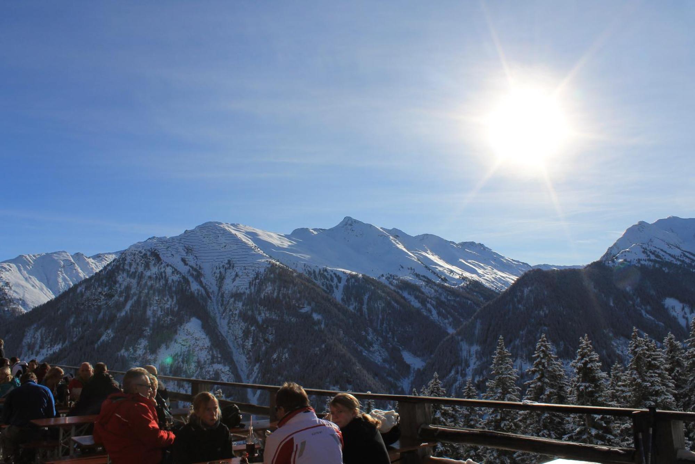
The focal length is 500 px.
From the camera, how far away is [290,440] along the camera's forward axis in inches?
143

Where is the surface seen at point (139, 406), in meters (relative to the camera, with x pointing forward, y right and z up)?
(5.02, -2.09, -1.75)

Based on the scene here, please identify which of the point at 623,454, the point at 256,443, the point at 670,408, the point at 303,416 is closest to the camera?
the point at 303,416

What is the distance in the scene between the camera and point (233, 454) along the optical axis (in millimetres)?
5277

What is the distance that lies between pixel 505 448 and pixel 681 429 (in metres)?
1.74

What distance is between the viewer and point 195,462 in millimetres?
4977

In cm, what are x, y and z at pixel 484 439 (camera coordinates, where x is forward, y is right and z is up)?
(561, 154, -232)

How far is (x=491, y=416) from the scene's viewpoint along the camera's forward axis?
89.5 ft

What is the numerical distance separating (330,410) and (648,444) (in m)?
2.79

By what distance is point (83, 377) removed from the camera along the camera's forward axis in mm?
9984

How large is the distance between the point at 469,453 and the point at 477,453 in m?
0.48

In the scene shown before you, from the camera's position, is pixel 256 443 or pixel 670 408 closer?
pixel 256 443

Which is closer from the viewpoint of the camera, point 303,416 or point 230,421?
point 303,416

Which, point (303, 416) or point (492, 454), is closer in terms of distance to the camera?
point (303, 416)

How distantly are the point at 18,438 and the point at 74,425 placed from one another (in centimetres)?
106

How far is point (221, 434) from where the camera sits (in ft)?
17.0

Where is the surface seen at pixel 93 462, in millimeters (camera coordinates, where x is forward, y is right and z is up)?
(5641, -2869, -2604)

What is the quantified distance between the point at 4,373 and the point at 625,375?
27.8 meters

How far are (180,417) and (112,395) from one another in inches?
184

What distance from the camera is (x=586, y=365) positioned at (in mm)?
24656

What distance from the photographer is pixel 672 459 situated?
13.6ft

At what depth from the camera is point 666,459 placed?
418 cm

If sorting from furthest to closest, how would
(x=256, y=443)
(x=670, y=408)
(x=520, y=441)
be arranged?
(x=670, y=408) > (x=256, y=443) > (x=520, y=441)
